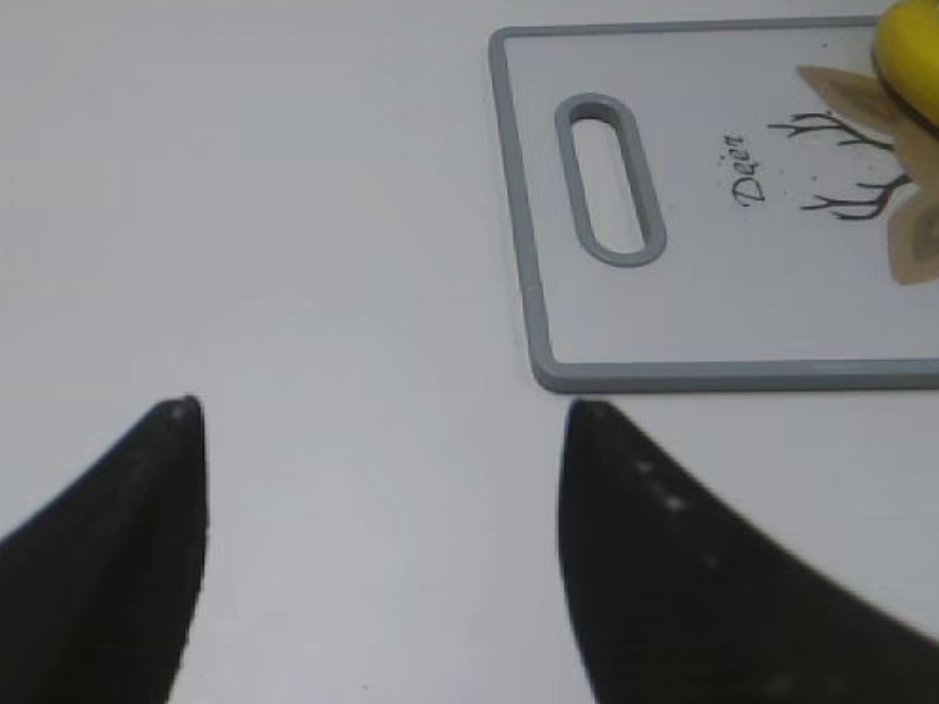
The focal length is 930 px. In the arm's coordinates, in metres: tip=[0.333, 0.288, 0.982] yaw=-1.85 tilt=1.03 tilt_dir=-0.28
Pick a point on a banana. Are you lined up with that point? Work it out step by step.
Banana: at (917, 46)
Spot straight below the gripper: below the picture
Gap right in the picture ≈ 0.264 m
Gap up in the picture ≈ 0.302 m
Picture right, in the arm's axes = (cos(yaw), sin(yaw)) = (cos(-1.85), sin(-1.85)) = (-0.276, -0.961)
Picture up, in the arm's axes = (-sin(yaw), cos(yaw)) = (0.961, -0.276)
Move = gap right × picture right + gap up × picture up = 0.264 × (-0.276, -0.961) + 0.302 × (0.961, -0.276) = (0.217, -0.337) m
Goal = tip + move = (0.333, 0.288) + (0.217, -0.337) = (0.550, -0.049) m
Length of the move = √(0.217² + (-0.337)²) = 0.401 m
Lined up (within 0.02 m)? 0.401 ≥ 0.02, so no
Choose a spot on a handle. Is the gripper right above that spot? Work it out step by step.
Handle: at (589, 106)
Spot straight below the gripper: below the picture
Gap right in the picture ≈ 0.113 m
Gap up in the picture ≈ 0.293 m
Picture right, in the arm's axes = (cos(yaw), sin(yaw)) = (cos(-1.85), sin(-1.85)) = (-0.276, -0.961)
Picture up, in the arm's axes = (-sin(yaw), cos(yaw)) = (0.961, -0.276)
Move = gap right × picture right + gap up × picture up = 0.113 × (-0.276, -0.961) + 0.293 × (0.961, -0.276) = (0.250, -0.189) m
Goal = tip + move = (0.333, 0.288) + (0.250, -0.189) = (0.583, 0.099) m
Length of the move = √(0.250² + (-0.189)²) = 0.313 m
Lined up (within 0.02 m)? 0.313 ≥ 0.02, so no
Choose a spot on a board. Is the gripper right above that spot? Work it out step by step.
Board: at (790, 207)
Spot straight below the gripper: below the picture
Gap right in the picture ≈ 0.192 m
Gap up in the picture ≈ 0.224 m
Picture right, in the arm's axes = (cos(yaw), sin(yaw)) = (cos(-1.85), sin(-1.85)) = (-0.276, -0.961)
Picture up, in the arm's axes = (-sin(yaw), cos(yaw)) = (0.961, -0.276)
Move = gap right × picture right + gap up × picture up = 0.192 × (-0.276, -0.961) + 0.224 × (0.961, -0.276) = (0.162, -0.246) m
Goal = tip + move = (0.333, 0.288) + (0.162, -0.246) = (0.495, 0.042) m
Length of the move = √(0.162² + (-0.246)²) = 0.295 m
Lined up (within 0.02 m)? 0.295 ≥ 0.02, so no
